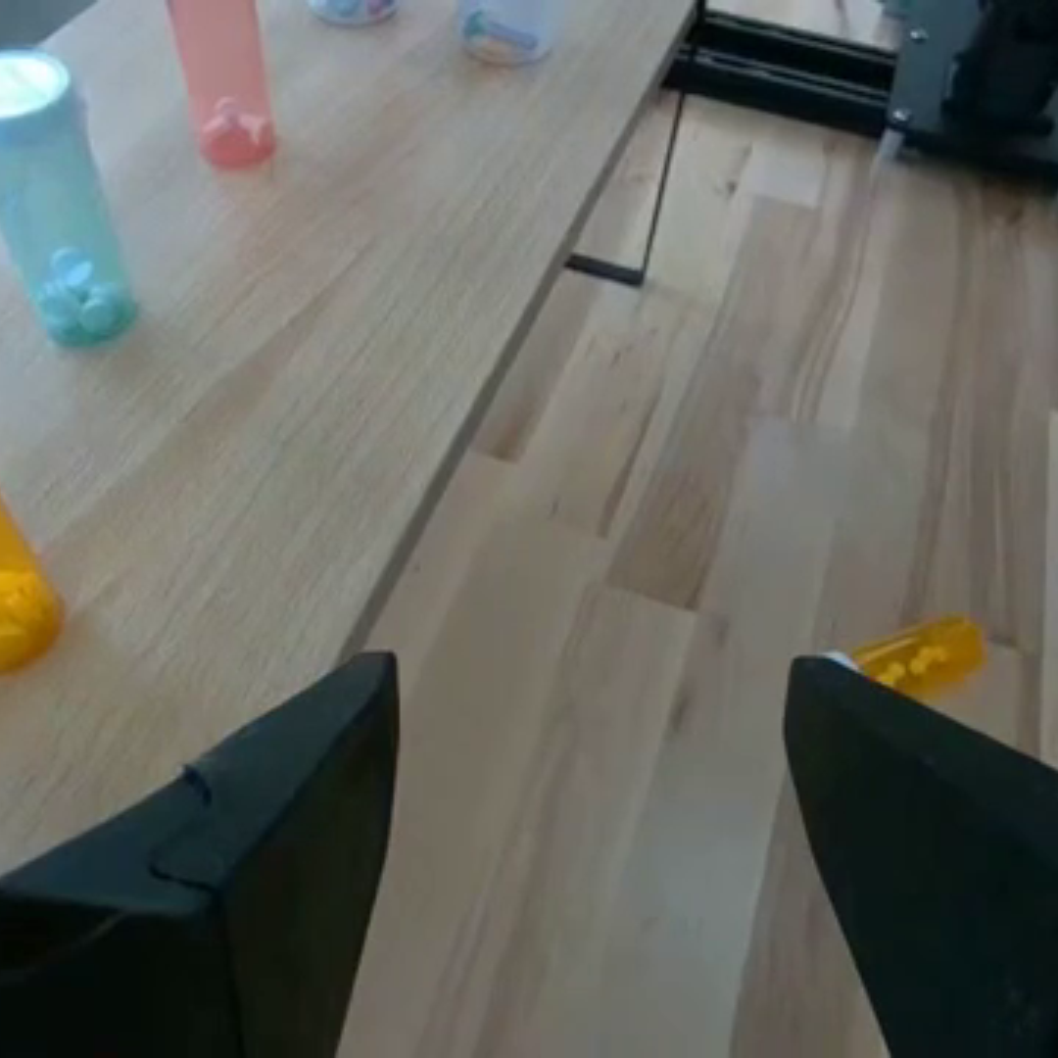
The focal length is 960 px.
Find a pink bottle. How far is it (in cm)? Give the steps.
Pixel: (233, 148)
Edge pixels: (187, 87), (266, 73)
Size in the image = sqrt((266 - 187)^2 + (87 - 73)^2) = 80 px
Physical size ≈ 2.3 cm
Depth = focal length * physical size / size in the image = 960 * 2.3 / 80 = 27.6 cm
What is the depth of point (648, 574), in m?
0.39
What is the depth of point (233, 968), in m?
0.06
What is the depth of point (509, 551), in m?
0.39
